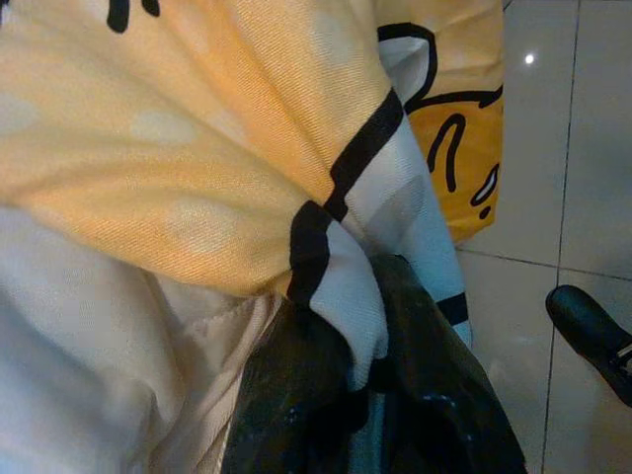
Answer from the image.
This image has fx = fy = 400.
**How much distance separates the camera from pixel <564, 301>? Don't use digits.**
fifty-eight centimetres

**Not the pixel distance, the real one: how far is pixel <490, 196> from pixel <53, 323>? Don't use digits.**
twenty-six centimetres

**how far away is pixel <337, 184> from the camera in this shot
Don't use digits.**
eight centimetres

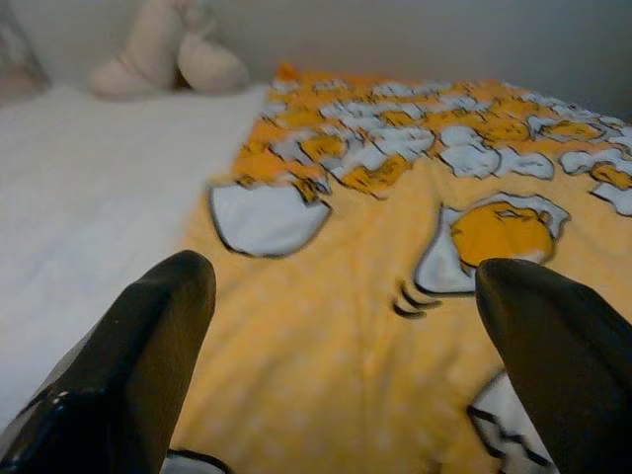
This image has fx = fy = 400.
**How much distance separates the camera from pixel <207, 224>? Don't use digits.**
forty-three centimetres

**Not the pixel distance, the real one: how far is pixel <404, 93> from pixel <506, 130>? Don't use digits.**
forty-two centimetres

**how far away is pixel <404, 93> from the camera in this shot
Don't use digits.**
one hundred eleven centimetres

